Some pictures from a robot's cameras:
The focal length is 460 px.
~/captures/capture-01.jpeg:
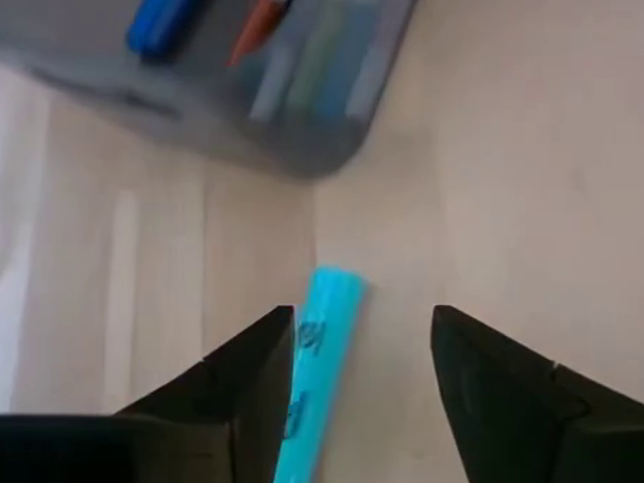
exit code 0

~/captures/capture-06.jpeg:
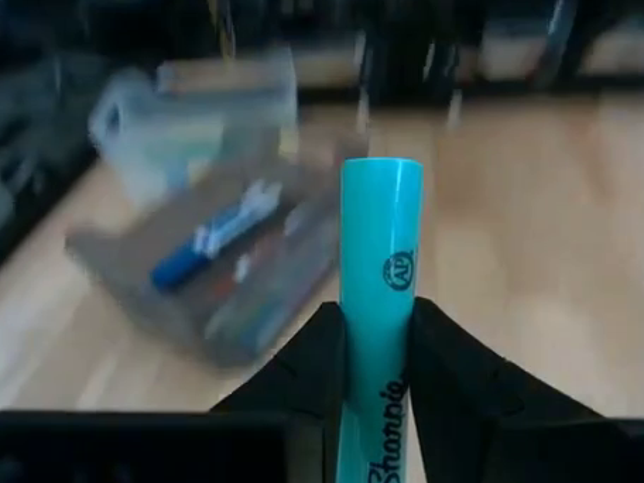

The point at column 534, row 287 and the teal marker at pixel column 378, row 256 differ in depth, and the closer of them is the teal marker at pixel column 378, row 256.
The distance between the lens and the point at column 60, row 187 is 484 mm.
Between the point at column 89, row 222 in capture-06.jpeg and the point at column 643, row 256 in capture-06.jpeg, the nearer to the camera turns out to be the point at column 643, row 256 in capture-06.jpeg.
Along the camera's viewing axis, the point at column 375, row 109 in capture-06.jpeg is 543 mm out.
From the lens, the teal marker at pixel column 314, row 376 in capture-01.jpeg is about 143 mm away.
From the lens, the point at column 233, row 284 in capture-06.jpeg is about 347 mm away.
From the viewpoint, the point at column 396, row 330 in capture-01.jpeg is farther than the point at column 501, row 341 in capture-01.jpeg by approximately 66 mm.
